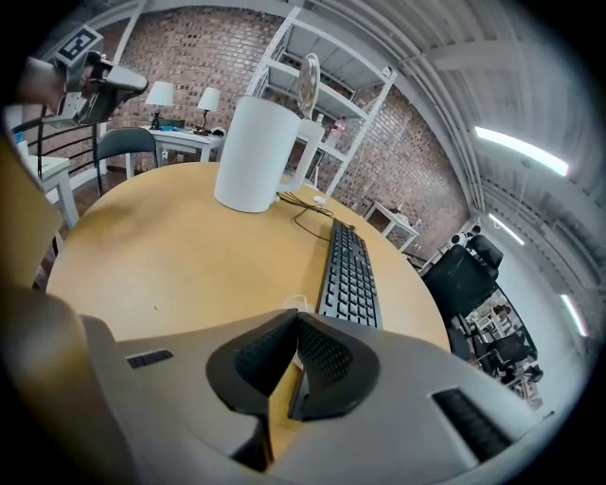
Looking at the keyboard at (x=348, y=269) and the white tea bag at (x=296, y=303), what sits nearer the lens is the white tea bag.
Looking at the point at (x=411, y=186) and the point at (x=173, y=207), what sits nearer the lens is the point at (x=173, y=207).
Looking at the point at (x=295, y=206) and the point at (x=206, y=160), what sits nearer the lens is the point at (x=295, y=206).
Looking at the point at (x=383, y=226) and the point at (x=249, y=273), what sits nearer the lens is the point at (x=249, y=273).
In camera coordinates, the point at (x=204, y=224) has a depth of 215 millimeters.
